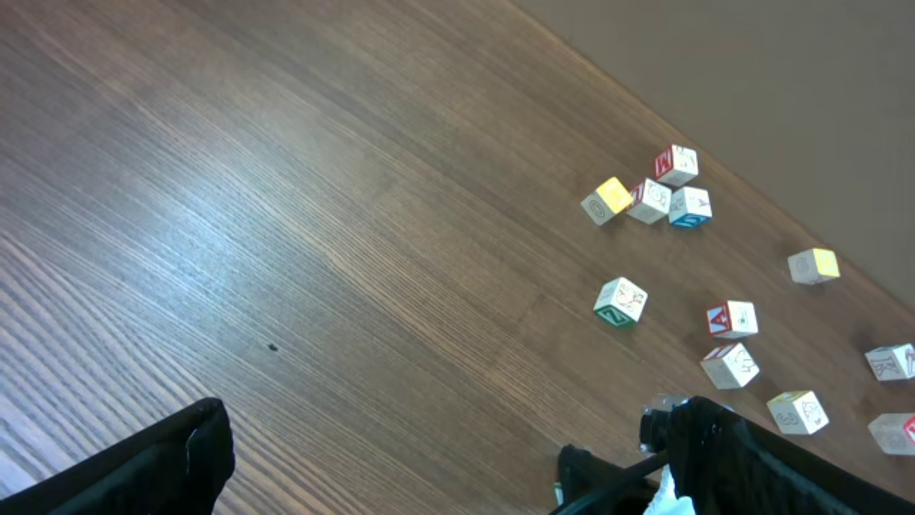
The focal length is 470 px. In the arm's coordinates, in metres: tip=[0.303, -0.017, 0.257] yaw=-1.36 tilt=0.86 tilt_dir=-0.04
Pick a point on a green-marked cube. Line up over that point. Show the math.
Green-marked cube: at (624, 298)
Spot straight below the gripper: (354, 434)
Error right in the image: about 0.218 m
Error up in the image: about 0.113 m
Image right, in the arm's axes = (cos(yaw), sin(yaw)) = (cos(-1.36), sin(-1.36)) = (0.209, -0.978)
Image up, in the arm's axes = (-sin(yaw), cos(yaw)) = (0.978, 0.209)
Move = error right * image right + error up * image up = 0.218 * (0.209, -0.978) + 0.113 * (0.978, 0.209) = (0.156, -0.190) m
New position = tip + move = (0.303, -0.017) + (0.156, -0.190) = (0.459, -0.207) m
Length of the move = sqrt(0.156^2 + (-0.190)^2) = 0.246 m
Already lined up (within 0.02 m)? 0.246 >= 0.02, so no
